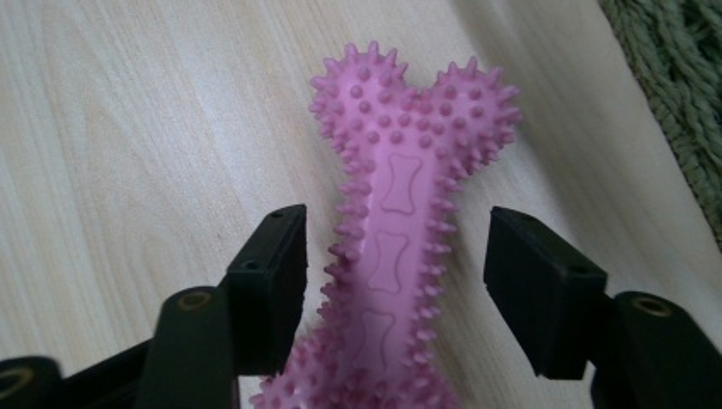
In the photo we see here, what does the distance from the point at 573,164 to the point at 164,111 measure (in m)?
0.143

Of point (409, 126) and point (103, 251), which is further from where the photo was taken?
point (103, 251)

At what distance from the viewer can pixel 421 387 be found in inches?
3.66

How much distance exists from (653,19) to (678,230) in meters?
0.067

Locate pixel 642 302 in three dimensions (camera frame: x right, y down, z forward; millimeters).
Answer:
(49, 17, 63)

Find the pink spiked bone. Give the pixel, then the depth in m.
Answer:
(401, 230), 0.098 m

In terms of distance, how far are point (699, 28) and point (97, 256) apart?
0.197 m

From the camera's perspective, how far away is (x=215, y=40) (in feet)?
0.432

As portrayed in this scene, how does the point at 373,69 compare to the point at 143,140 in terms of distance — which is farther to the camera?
the point at 143,140

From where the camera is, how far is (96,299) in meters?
0.129

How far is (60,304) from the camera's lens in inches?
5.11

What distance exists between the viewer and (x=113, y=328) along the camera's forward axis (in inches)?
5.06

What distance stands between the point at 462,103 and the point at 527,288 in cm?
5.1

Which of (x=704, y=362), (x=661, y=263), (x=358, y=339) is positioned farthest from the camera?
(x=661, y=263)

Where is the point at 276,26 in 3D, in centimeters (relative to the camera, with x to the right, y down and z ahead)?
(-3.0, -6.3, 13.1)

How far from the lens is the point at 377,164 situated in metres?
0.100

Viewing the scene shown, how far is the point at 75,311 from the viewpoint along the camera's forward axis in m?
0.129

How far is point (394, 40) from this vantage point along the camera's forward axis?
0.128 meters
